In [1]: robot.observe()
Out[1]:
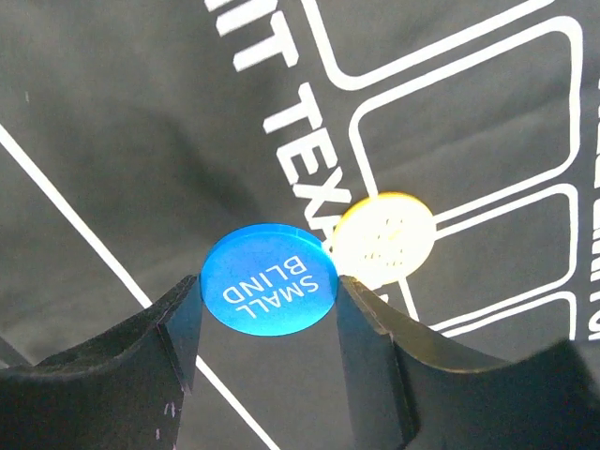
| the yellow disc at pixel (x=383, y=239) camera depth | 7.9 in |
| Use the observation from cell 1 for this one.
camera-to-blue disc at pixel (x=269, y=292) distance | 5.6 in |
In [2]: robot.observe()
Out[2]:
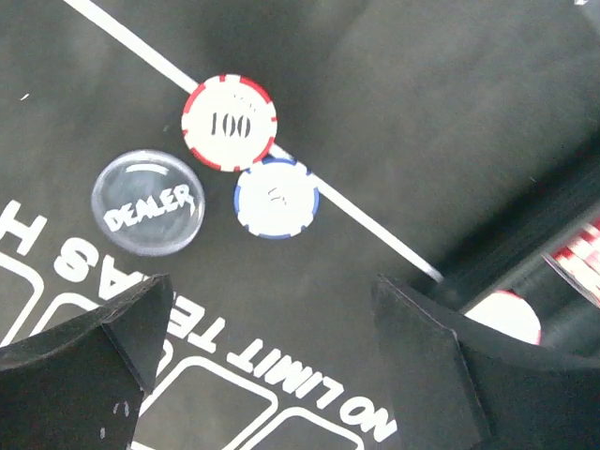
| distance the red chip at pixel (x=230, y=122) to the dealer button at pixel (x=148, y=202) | 2.1 in |
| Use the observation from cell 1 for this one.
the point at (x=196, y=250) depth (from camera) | 7.6 in |
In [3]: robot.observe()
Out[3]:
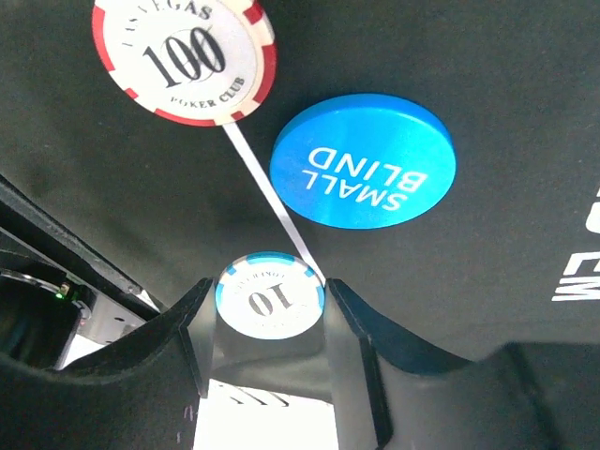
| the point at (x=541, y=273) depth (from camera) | 6.3 in |
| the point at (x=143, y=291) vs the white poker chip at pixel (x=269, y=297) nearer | the white poker chip at pixel (x=269, y=297) |
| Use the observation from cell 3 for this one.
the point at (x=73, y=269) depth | 7.5 in |
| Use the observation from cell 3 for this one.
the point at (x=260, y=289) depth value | 5.6 in |
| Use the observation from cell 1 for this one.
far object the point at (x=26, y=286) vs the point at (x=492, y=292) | the point at (x=492, y=292) |
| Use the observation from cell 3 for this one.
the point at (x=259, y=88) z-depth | 3.7 in |
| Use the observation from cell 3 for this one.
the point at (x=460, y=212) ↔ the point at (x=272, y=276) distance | 2.5 in |
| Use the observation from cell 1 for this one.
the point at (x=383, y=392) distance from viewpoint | 3.2 in |
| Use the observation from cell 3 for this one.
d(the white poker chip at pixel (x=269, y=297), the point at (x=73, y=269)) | 4.3 in |
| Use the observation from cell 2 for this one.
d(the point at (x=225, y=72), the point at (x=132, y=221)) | 3.2 in |
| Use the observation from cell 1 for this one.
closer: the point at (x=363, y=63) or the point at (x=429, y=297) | the point at (x=363, y=63) |
